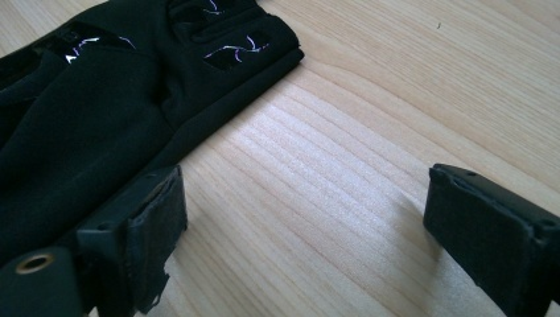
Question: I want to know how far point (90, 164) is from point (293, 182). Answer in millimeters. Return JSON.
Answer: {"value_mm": 75}

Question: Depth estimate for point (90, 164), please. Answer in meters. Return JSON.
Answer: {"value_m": 0.104}

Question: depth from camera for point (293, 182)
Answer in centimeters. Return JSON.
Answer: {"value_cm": 10.9}

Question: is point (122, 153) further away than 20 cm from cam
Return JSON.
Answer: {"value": false}

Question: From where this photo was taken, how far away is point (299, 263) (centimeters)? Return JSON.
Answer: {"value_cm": 9.5}

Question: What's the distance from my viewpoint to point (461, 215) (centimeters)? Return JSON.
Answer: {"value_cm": 7.2}

